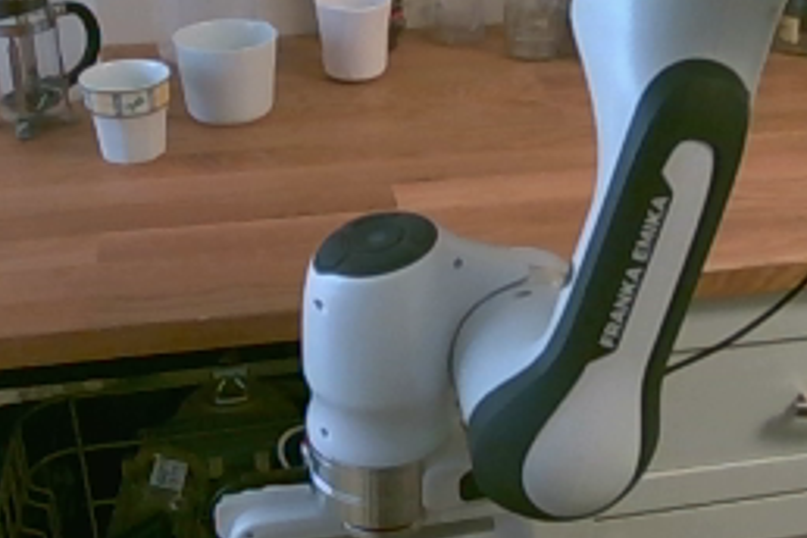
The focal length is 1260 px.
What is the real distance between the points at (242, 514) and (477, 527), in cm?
14.8
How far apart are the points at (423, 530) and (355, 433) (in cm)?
10.8
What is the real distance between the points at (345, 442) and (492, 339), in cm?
11.1
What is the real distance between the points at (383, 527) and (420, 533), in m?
0.05
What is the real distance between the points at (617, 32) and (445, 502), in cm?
31.0
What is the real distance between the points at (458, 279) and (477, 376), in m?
0.06
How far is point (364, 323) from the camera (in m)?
0.68
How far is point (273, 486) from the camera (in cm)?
75.7
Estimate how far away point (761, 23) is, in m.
0.60
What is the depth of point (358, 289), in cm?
67.7
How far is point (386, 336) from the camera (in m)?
0.68
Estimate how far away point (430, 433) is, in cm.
72.7
